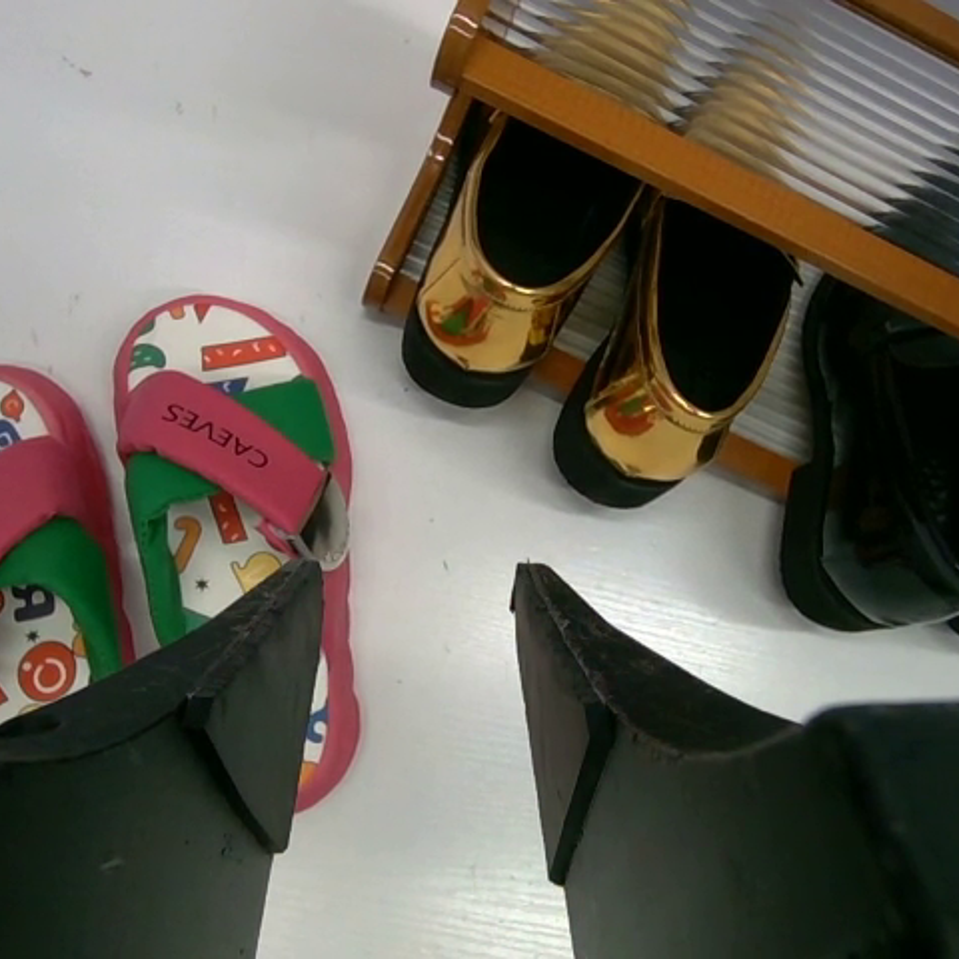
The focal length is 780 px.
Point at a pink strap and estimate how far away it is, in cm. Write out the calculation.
Location: (176, 418)
Edges: (127, 402), (320, 492)
Size in pixels = √((320 - 127)² + (492 - 402)²) = 213 px
True size ≈ 9.1 cm
Distance = focal length · true size / size in pixels = 780 · 9.1 / 213 = 33.3 cm
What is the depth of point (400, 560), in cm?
41.9
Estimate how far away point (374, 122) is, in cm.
46.1
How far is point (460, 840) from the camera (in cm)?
39.9
